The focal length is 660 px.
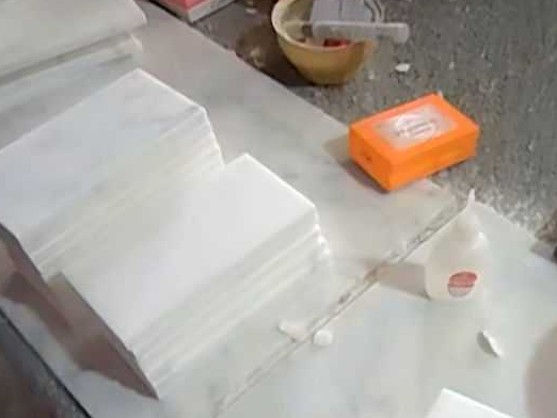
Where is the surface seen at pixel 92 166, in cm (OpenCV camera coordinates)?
(-11.9, -2.6, 44.9)

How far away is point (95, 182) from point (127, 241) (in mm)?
42

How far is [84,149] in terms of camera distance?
46.1 cm

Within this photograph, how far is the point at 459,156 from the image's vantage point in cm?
54.1

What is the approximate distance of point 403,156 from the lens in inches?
19.99

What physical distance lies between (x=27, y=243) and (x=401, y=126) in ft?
0.95

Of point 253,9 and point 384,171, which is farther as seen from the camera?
point 253,9

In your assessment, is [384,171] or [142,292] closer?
[142,292]

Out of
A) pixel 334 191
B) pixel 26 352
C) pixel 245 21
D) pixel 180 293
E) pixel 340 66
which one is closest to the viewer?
pixel 180 293

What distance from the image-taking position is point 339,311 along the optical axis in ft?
1.51

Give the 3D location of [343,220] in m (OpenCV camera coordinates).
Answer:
(0.051, 0.009, 0.511)

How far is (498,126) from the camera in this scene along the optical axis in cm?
57.8

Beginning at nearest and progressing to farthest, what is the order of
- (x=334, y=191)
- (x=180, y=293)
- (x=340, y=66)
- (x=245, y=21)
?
(x=180, y=293), (x=334, y=191), (x=340, y=66), (x=245, y=21)

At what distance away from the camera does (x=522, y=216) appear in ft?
1.67

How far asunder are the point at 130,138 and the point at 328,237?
155 millimetres

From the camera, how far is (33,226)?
427mm

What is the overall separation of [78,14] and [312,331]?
1.255 ft

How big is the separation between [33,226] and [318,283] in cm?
18.8

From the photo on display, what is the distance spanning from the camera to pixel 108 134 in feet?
1.54

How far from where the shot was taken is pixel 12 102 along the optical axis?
652 millimetres

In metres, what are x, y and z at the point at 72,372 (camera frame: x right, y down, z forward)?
(-0.137, 0.111, 0.454)

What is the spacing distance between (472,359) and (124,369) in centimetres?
23.2

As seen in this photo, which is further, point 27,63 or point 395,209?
point 27,63
